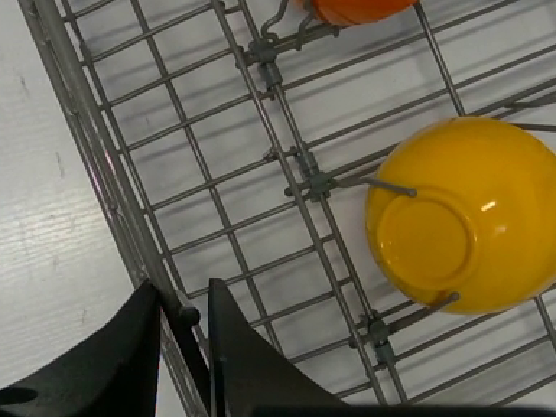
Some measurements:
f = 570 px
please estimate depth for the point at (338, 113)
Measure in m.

about 0.398 m

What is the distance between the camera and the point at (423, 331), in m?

about 0.400 m

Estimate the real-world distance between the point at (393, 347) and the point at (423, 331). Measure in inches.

about 0.9 in

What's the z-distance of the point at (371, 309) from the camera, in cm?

about 38.3 cm

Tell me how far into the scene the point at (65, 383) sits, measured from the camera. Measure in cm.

about 7.6 cm

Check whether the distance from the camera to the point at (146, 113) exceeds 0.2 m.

yes

